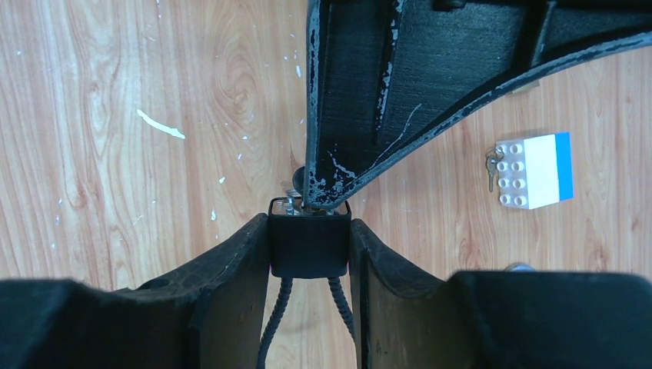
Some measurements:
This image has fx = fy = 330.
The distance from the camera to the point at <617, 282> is 1.4 in.
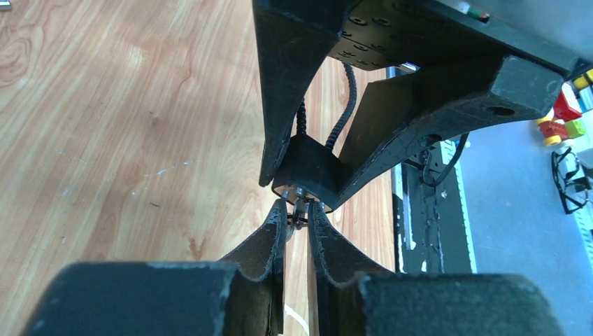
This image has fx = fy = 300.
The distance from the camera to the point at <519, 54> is 3.0 in.
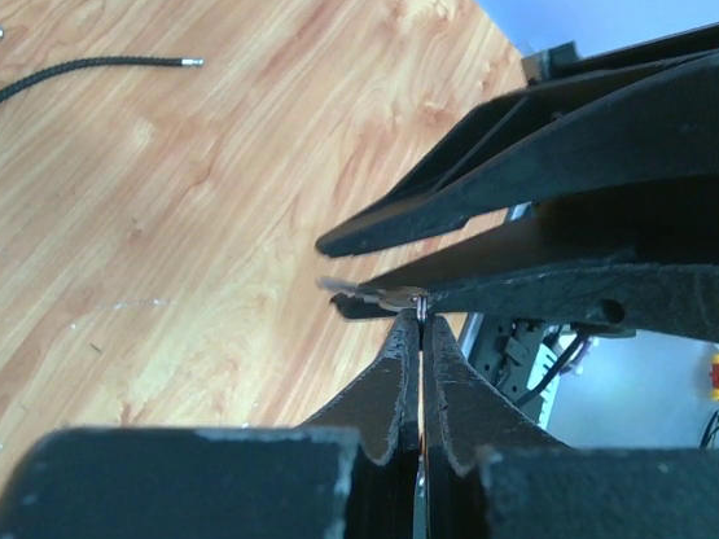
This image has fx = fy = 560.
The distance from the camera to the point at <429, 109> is 20.4 in.
